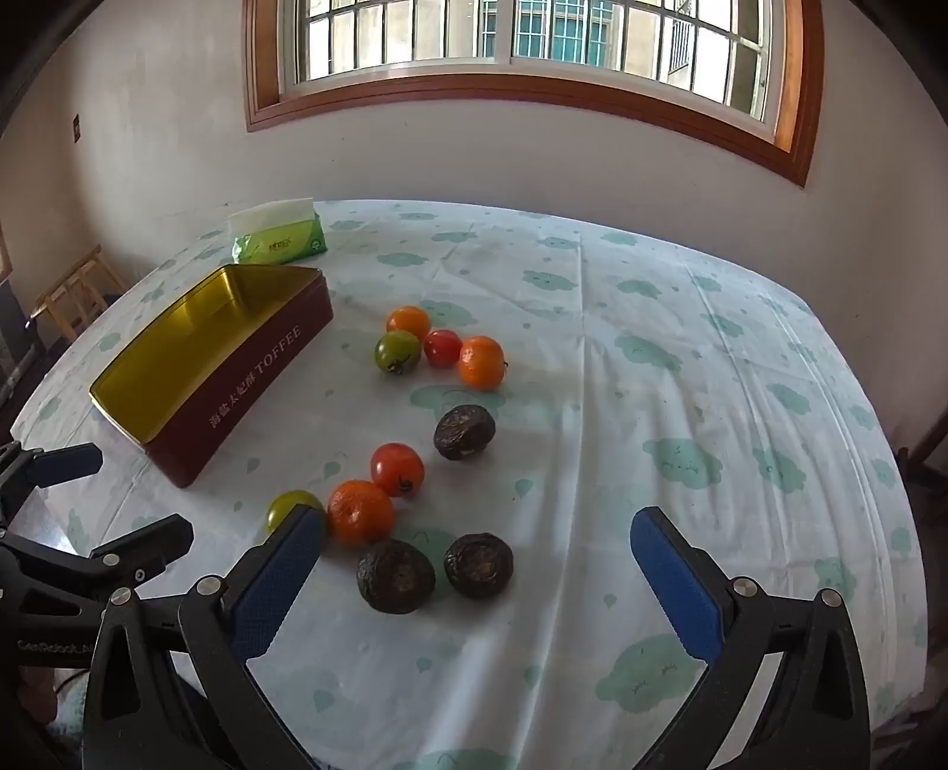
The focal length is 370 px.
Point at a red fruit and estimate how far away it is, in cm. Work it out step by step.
Location: (442, 346)
Endpoints: (443, 329), (443, 367)
Apparent size = 367 - 329 = 38 px
Actual size ~ 3.0 cm
Depth = focal length * actual size / apparent size = 370 * 3.0 / 38 = 29.2 cm
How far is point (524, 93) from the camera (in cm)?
57.9
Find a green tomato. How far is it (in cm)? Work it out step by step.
Location: (400, 349)
Endpoints: (375, 352), (420, 352)
Apparent size = 420 - 375 = 45 px
Actual size ~ 3.5 cm
Depth = focal length * actual size / apparent size = 370 * 3.5 / 45 = 28.8 cm
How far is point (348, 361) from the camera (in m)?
0.299
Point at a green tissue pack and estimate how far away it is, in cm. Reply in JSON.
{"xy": [281, 231], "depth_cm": 40.9}
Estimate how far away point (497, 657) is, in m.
0.152
